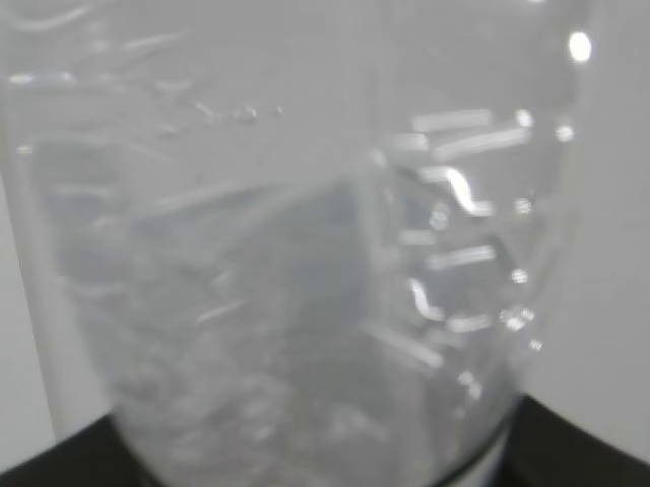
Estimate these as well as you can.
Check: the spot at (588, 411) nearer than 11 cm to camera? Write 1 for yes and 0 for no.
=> 0
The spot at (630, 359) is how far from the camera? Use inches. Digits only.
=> 9.2
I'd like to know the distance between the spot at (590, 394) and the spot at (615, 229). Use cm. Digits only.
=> 7.9
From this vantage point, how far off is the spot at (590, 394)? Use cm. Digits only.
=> 23.9
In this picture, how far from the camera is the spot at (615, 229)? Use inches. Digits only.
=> 9.4
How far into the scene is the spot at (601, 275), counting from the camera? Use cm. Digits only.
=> 24.1
